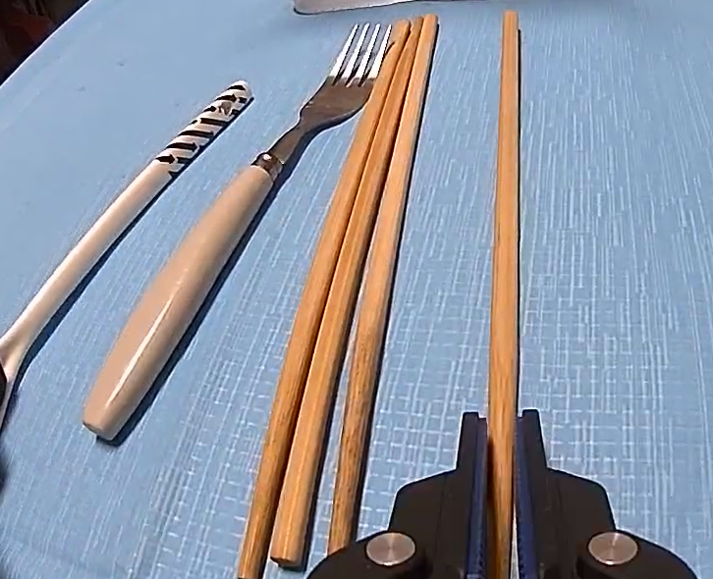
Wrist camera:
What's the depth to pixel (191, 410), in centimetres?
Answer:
That's 15cm.
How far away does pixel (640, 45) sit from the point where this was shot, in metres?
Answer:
0.22m, roughly.
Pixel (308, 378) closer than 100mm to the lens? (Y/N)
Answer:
N
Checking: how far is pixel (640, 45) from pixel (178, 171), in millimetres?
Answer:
I'd say 199mm.
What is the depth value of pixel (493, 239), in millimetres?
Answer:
That's 165mm.
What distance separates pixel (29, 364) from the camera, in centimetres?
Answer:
I'd estimate 17cm.
